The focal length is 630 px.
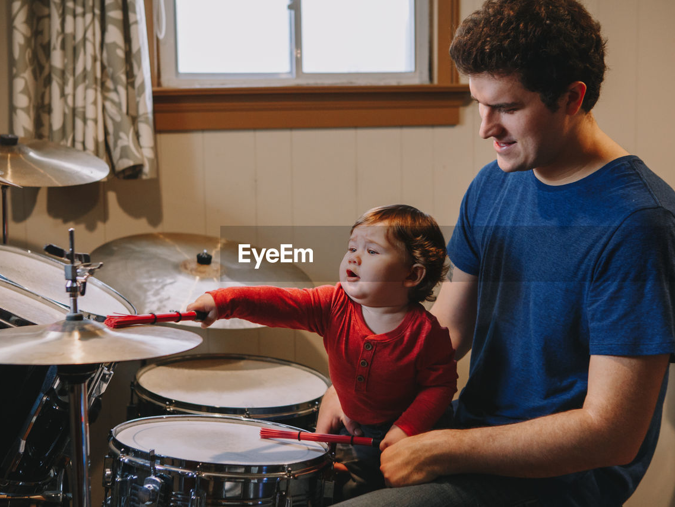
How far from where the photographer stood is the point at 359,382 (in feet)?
3.42

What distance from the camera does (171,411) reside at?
124 centimetres

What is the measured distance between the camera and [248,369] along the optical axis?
152 centimetres

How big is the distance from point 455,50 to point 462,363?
3.73 feet

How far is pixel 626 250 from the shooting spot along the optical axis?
0.86 meters

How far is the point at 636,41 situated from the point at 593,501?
1.42 meters

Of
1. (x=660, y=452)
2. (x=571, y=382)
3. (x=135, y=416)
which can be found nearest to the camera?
(x=571, y=382)

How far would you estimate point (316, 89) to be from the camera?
1767mm

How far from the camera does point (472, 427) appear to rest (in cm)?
108

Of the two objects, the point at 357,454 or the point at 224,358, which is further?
the point at 224,358

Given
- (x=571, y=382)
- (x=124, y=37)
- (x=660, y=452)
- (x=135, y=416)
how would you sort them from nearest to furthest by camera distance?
(x=571, y=382)
(x=135, y=416)
(x=124, y=37)
(x=660, y=452)

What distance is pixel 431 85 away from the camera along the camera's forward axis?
5.90 feet

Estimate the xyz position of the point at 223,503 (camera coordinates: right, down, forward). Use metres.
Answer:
(-0.16, 0.36, 0.89)

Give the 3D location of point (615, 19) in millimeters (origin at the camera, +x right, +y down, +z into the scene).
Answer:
(811, -680, 1830)

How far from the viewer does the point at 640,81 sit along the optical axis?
1857mm

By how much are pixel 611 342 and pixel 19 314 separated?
2.99ft

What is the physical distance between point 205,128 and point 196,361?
651 millimetres

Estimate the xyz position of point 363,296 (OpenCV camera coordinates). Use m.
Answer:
(0.04, 0.07, 1.04)

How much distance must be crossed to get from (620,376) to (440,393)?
0.94 ft

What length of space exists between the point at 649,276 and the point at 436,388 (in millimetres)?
371

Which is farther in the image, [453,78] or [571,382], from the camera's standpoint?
[453,78]

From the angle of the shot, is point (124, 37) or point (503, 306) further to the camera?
point (124, 37)

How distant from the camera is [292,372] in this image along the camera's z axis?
152cm
